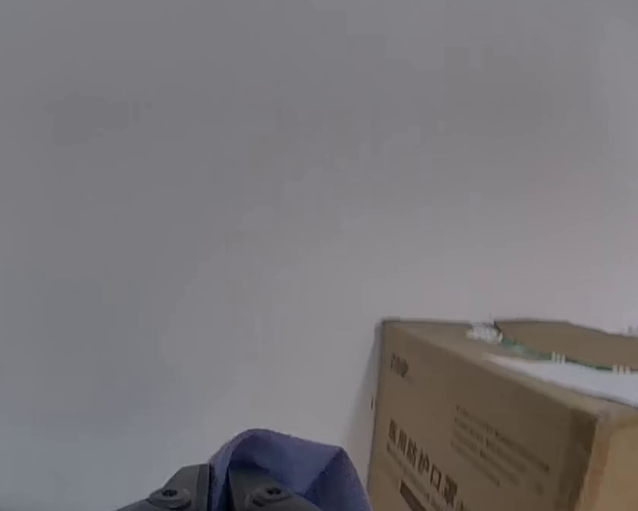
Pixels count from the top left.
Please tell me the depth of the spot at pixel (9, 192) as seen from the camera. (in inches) Looks like 30.1 in.
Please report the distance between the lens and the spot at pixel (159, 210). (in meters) Somewhere near 0.838 m.
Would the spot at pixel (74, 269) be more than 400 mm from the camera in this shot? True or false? True.
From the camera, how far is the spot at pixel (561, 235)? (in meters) Depth: 1.053 m.
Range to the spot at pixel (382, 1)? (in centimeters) It's roughly 94.8 cm from the lens.
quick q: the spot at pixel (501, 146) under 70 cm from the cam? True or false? False.
